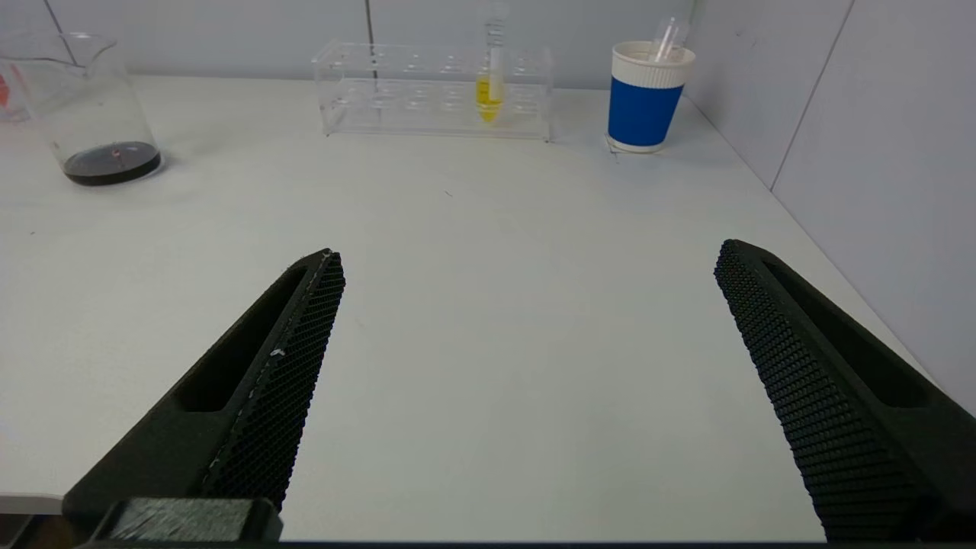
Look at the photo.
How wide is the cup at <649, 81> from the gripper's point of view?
about 6.3 cm

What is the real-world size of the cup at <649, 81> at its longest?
about 10.9 cm

